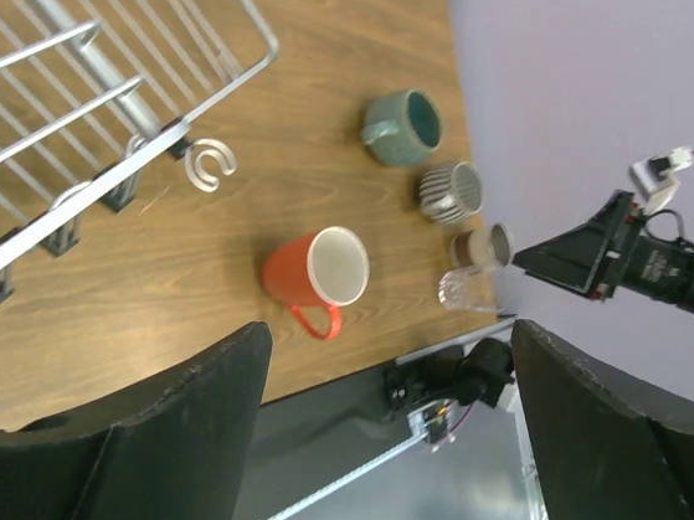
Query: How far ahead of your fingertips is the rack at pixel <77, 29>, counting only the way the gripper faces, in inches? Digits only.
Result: 6.4
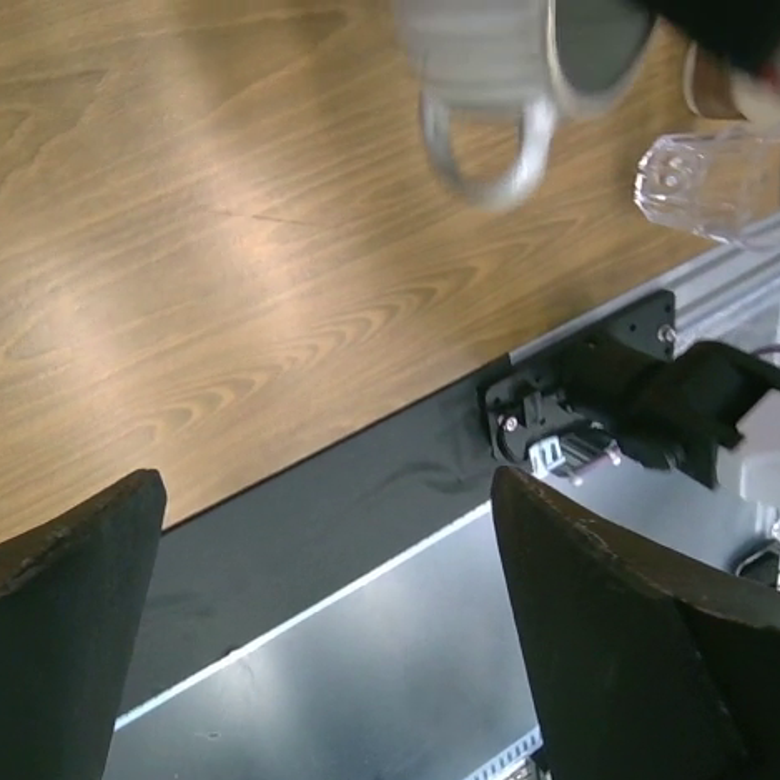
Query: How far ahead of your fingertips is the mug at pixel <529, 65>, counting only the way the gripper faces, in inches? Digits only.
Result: 5.3
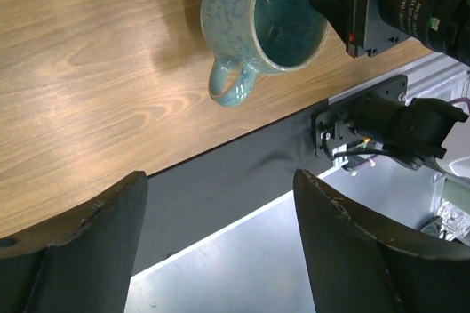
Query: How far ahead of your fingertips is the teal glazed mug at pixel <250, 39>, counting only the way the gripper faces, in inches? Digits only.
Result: 6.0
